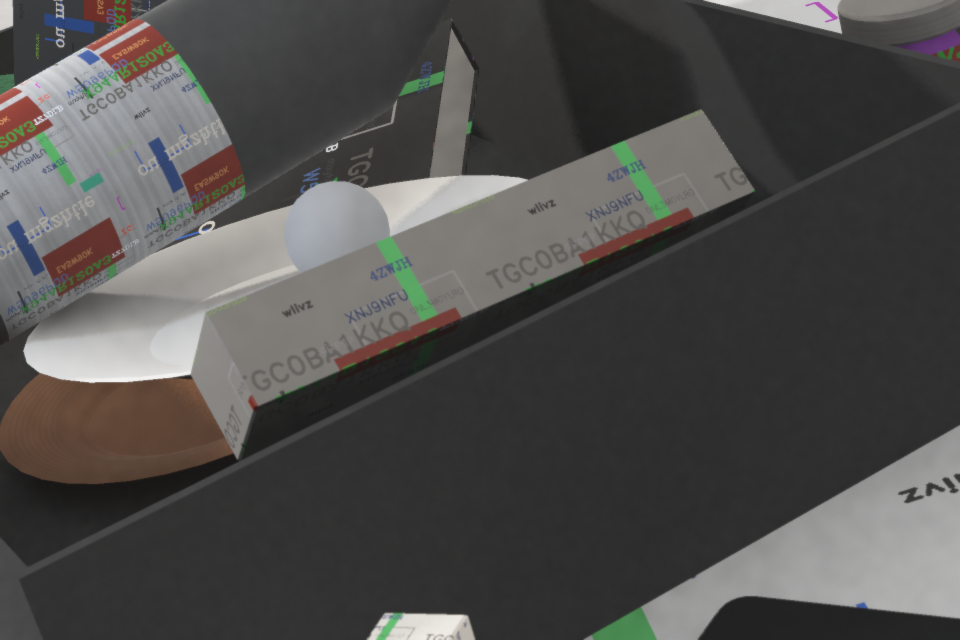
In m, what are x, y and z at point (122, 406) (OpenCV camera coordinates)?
(-0.165, 0.040, 1.015)

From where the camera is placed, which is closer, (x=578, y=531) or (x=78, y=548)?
(x=78, y=548)

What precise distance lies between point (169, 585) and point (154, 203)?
253mm

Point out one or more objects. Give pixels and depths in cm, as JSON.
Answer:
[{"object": "box", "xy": [455, 281], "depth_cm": 74.5}]

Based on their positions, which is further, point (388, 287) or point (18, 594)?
point (388, 287)

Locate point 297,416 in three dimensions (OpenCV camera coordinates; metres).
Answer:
(-0.061, 0.032, 0.739)

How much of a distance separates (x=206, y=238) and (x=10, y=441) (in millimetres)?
127

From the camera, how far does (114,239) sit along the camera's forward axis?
890 mm

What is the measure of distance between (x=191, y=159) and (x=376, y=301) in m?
0.188

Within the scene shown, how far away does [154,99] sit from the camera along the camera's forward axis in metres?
0.887

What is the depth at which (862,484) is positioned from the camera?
809 millimetres

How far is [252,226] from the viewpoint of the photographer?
98.2cm

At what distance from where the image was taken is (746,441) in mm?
779

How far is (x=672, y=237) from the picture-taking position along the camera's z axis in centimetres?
78.5

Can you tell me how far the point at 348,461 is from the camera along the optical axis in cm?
69.9

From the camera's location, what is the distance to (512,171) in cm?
116.4

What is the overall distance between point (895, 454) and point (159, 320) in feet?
1.012

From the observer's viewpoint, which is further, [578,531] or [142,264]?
[142,264]
